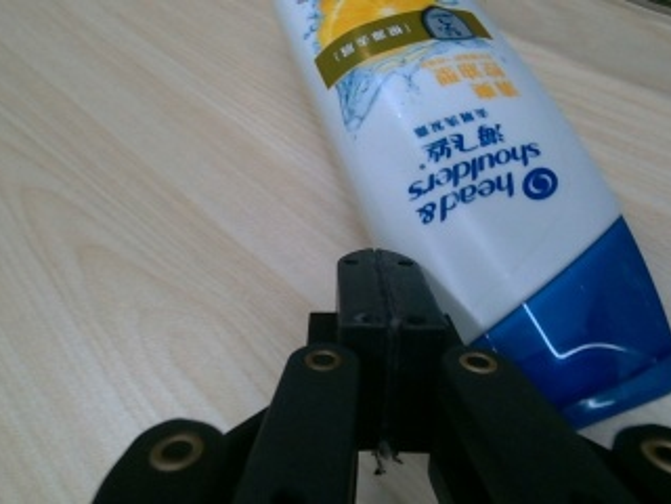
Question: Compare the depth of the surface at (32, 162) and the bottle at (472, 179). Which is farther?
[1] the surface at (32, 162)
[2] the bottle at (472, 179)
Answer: 1

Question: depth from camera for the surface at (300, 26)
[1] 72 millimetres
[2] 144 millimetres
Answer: 2

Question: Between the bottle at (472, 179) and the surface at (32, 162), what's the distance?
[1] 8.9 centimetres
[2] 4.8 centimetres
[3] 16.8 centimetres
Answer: 3

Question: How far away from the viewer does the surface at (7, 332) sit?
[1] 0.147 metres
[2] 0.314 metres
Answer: 1

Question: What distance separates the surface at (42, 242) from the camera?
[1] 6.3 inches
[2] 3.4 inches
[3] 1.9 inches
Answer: 1

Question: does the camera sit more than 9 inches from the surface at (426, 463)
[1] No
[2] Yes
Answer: 1

